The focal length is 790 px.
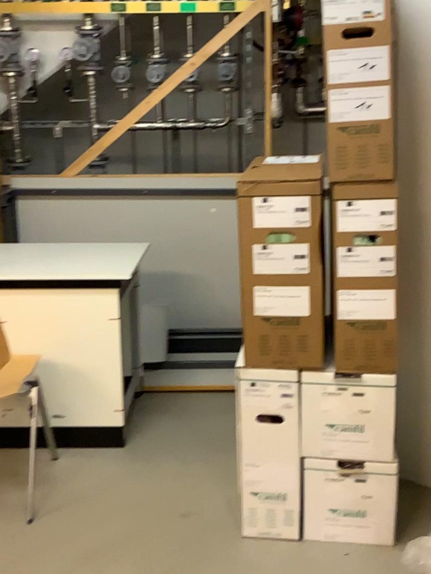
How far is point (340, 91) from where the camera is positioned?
232cm

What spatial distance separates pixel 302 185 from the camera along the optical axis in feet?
8.27

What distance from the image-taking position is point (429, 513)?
9.45ft

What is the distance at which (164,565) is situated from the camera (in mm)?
2633

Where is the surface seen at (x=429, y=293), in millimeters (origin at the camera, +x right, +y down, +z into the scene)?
(752, 21, 2779)

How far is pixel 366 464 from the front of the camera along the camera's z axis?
2.62 metres

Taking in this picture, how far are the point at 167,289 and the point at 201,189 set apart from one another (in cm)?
60

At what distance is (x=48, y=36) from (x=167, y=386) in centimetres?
228

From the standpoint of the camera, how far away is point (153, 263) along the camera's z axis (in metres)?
4.38

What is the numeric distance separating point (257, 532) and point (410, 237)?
1134 mm

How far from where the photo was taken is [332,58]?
2280 mm

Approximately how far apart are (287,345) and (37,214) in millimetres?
2263

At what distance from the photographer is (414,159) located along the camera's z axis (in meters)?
2.65

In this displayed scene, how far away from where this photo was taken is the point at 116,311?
135 inches

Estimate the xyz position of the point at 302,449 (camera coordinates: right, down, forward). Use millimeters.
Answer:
(286, 533, 2637)

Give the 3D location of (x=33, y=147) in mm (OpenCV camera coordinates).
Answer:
(-1127, -865, 4893)
